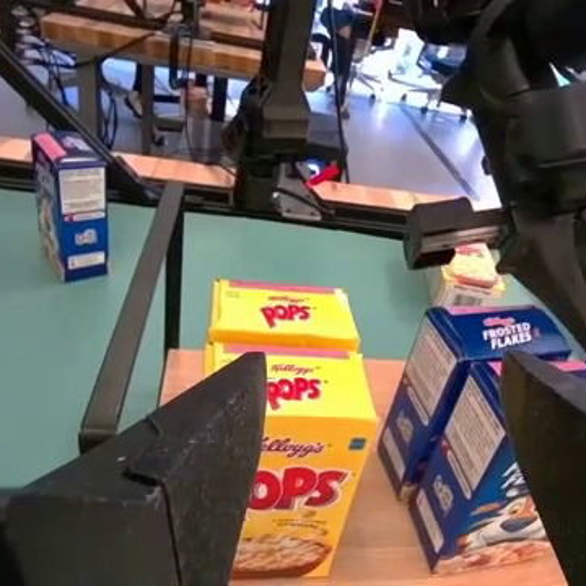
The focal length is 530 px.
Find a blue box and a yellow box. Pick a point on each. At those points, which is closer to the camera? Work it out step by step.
Blue box: pixel (69, 165), depth ≈ 44.7 cm
Yellow box: pixel (269, 314), depth ≈ 25.3 cm
Compare the depths: 25.3 < 44.7
Closer to the camera: yellow box
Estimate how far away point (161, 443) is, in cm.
6.8
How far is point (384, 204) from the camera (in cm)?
80.2
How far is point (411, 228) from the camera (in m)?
0.299
